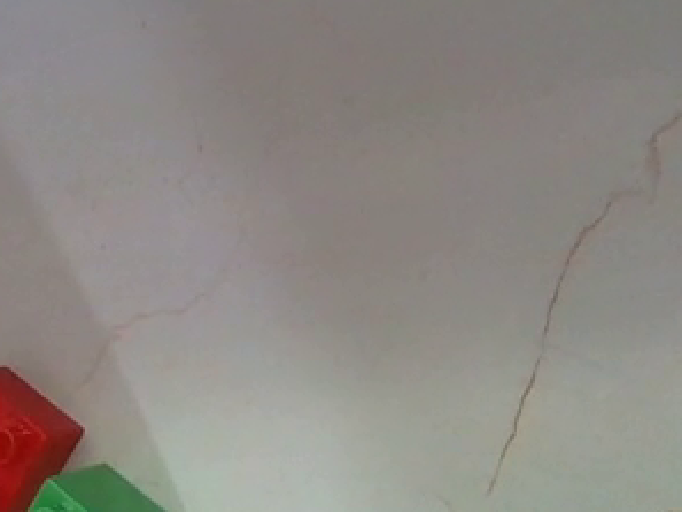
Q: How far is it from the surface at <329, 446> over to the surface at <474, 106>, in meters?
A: 0.089
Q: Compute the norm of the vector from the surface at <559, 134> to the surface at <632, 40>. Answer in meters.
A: 0.027
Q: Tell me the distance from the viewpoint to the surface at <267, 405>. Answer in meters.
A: 0.228
